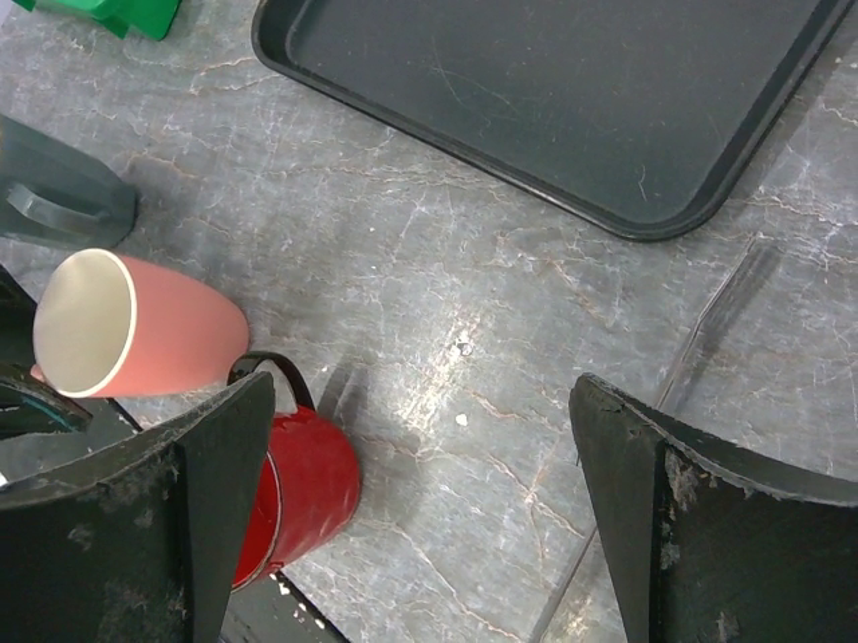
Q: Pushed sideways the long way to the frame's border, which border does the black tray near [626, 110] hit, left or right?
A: left
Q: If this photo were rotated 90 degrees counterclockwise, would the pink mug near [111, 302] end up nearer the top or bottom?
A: bottom
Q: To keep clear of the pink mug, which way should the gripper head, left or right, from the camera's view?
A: right
